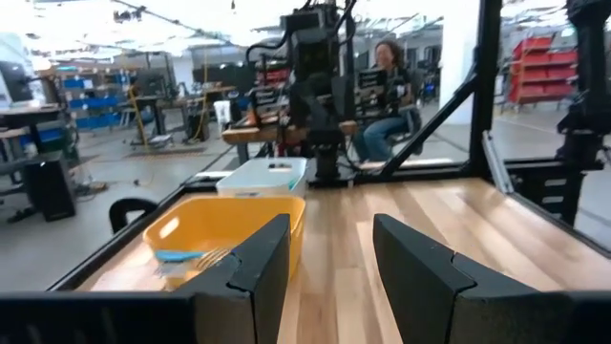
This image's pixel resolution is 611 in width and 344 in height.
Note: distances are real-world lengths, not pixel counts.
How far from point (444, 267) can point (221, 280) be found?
4.8cm

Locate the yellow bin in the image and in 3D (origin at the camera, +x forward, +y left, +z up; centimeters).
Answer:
(230, 220), at (51.4, 12.8, -7.6)

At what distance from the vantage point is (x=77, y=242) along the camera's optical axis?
244.9 cm

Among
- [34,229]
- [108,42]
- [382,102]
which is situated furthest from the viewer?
[108,42]

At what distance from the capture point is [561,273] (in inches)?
15.23

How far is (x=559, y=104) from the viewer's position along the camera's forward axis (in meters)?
5.160

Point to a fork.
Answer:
(205, 258)

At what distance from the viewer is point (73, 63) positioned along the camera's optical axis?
186.92 inches

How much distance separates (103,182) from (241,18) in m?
3.078

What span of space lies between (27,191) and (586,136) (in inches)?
156.61

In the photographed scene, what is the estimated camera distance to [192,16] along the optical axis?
4744 mm

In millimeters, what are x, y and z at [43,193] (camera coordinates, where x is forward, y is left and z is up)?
(2912, 2513, -181)

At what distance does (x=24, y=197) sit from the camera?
337.6 cm

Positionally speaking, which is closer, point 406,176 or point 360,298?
point 360,298

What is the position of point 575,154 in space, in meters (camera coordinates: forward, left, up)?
(0.724, -0.634, 0.048)

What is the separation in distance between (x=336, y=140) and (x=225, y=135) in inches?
48.54

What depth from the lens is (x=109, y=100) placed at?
16.630ft

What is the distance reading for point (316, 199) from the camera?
0.690m

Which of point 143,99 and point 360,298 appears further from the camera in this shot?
point 143,99
